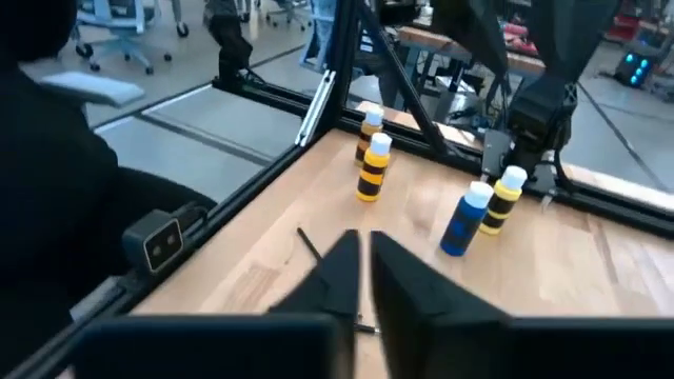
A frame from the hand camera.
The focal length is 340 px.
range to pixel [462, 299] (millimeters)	64
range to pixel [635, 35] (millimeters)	4695
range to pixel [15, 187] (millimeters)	458
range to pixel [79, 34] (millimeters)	2771
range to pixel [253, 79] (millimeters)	747
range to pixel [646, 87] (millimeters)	4829
